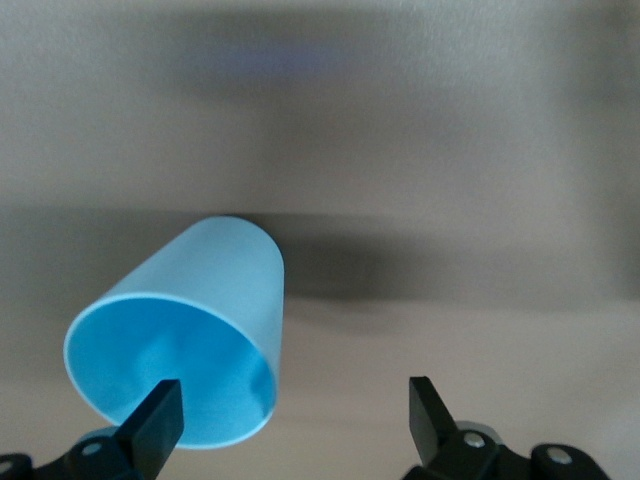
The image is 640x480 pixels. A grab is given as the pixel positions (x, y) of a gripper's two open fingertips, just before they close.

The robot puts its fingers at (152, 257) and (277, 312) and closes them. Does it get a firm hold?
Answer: No

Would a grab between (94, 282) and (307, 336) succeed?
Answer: Yes

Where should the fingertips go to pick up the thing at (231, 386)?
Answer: [[96, 278], [294, 369]]

